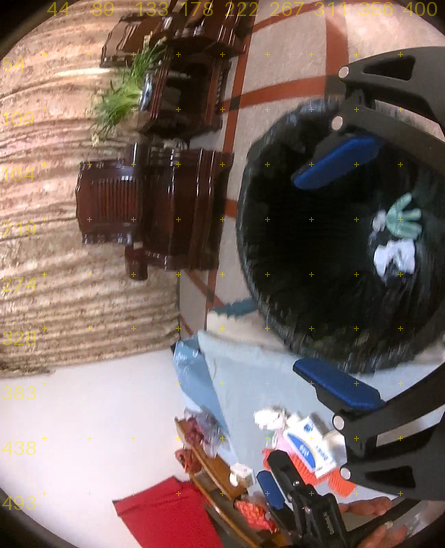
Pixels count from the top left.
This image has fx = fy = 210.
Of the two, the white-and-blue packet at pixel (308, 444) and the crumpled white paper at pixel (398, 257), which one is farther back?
The crumpled white paper.
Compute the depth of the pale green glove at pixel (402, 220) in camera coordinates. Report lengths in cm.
29.5cm.
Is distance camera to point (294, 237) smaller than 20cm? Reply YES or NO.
NO.
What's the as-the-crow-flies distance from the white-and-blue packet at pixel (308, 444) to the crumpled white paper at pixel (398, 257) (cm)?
39.3cm.
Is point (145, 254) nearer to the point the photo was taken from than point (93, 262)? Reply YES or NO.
YES.
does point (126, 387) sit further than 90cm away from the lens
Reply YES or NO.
YES.
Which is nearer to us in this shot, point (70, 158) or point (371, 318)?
Point (371, 318).
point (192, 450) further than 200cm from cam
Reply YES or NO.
NO.
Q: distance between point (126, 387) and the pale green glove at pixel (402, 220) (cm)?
264.2cm.
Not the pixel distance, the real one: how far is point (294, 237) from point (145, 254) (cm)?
114.6cm.
